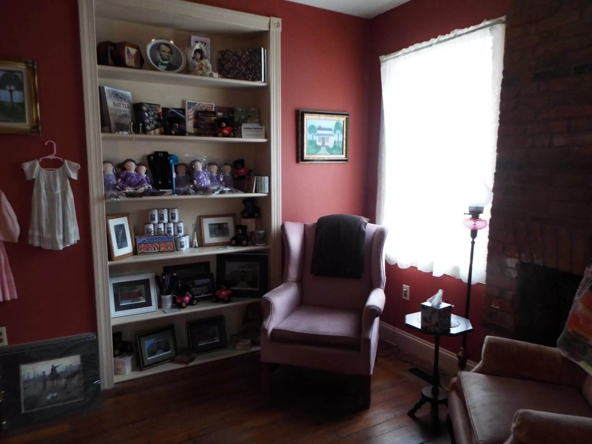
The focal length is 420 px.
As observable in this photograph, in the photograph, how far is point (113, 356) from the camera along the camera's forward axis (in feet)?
8.70

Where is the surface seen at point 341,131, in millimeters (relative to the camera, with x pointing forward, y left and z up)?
(3338, -359, 715)

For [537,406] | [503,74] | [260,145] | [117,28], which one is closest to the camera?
[537,406]

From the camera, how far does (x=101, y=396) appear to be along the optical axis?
244 centimetres

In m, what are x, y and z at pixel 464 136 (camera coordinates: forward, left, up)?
(2.60, -1.03, 0.53)

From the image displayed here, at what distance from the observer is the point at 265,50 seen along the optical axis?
2.93 metres

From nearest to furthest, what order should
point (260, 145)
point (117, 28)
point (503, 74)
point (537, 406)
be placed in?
1. point (537, 406)
2. point (503, 74)
3. point (117, 28)
4. point (260, 145)

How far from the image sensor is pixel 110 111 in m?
2.60

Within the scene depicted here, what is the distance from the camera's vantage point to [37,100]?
2258 millimetres

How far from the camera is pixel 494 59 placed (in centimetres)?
237

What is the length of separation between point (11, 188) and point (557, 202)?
2.76m

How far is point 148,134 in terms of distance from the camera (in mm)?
2625

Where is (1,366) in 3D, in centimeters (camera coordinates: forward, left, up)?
(226, 157, -77)

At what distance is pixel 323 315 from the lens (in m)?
2.68

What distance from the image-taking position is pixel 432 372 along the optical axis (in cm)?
285

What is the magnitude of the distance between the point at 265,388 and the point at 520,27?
2.39 meters

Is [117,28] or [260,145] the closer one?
[117,28]

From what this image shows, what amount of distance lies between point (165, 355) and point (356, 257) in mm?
1464

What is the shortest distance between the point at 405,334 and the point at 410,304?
234 mm

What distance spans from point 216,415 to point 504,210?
1.91 metres

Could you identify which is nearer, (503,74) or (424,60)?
(503,74)

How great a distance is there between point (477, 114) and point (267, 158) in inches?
55.3

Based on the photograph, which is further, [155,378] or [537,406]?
[155,378]
